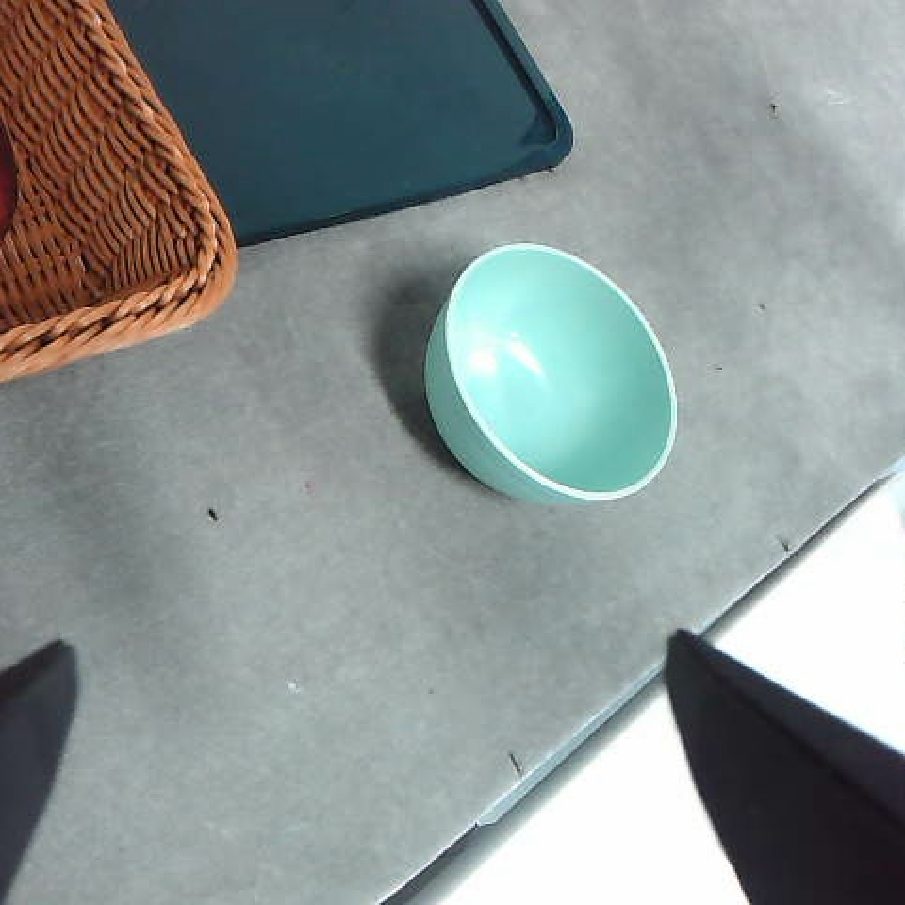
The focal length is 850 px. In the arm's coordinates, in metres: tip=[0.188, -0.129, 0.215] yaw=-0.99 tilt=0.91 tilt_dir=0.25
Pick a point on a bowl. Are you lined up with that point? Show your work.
Bowl: at (559, 374)
Spot straight below the gripper: (145, 799)
Error right in the picture ~ 0.174 m
Error up in the picture ~ 0.200 m
Picture right, in the arm's axes = (cos(yaw), sin(yaw)) = (cos(-0.99), sin(-0.99)) = (0.549, -0.836)
Picture up, in the arm's axes = (-sin(yaw), cos(yaw)) = (0.836, 0.549)
Move = error right * picture right + error up * picture up = 0.174 * (0.549, -0.836) + 0.200 * (0.836, 0.549) = (0.263, -0.036) m
Goal = tip + move = (0.188, -0.129) + (0.263, -0.036) = (0.451, -0.165) m
Distance to move = sqrt(0.263**2 + (-0.036)**2) = 0.265 m
Lined up (within 0.02 m)? 0.265 >= 0.02, so no
